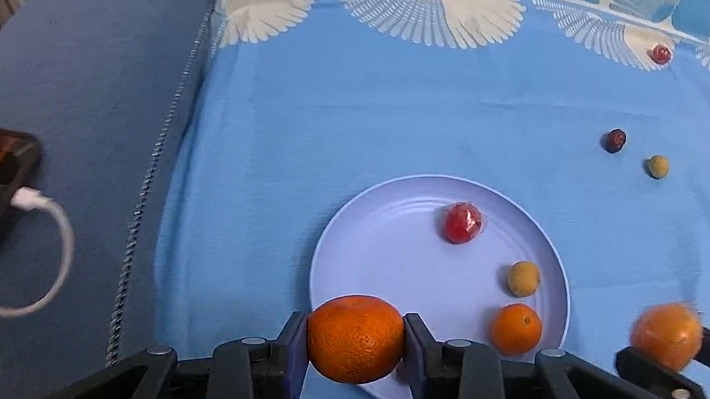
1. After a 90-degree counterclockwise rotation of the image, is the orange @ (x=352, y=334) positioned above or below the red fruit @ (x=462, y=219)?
below
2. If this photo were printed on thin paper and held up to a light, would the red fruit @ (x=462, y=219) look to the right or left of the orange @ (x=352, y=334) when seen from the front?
right
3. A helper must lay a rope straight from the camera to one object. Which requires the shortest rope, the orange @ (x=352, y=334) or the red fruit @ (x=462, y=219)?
the orange
